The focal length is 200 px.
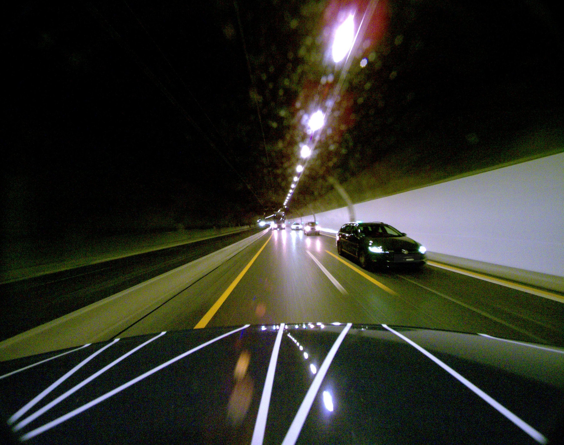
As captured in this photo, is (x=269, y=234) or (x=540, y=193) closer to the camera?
(x=540, y=193)

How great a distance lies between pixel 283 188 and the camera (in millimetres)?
38337

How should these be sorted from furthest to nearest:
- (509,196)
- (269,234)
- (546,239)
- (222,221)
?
(222,221) → (269,234) → (509,196) → (546,239)

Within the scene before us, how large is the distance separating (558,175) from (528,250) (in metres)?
2.05

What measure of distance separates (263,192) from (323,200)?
17284 mm

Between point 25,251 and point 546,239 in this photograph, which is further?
point 25,251

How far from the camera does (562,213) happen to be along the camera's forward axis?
4882 mm

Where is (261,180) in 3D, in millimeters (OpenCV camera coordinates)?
(-3283, -6633, 29538)

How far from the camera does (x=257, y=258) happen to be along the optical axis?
947cm

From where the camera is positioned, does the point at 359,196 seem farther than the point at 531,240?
Yes

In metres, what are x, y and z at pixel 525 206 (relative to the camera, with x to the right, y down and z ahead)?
(6.85, -0.51, 5.59)

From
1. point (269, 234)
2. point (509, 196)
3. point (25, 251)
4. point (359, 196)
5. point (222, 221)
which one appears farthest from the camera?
point (222, 221)

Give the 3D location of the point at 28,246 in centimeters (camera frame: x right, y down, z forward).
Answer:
(-982, 85, 765)

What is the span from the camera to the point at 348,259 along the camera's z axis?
7.54 metres

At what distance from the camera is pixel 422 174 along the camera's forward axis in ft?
29.2

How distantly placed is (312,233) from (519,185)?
18830mm

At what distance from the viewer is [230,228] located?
38188 millimetres

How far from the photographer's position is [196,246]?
15383 mm

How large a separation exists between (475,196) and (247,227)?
5455cm

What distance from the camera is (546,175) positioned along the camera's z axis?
16.5 feet

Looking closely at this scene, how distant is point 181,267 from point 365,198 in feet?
44.3

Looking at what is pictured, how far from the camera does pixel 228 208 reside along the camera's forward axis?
34277 millimetres

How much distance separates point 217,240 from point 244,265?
1282cm
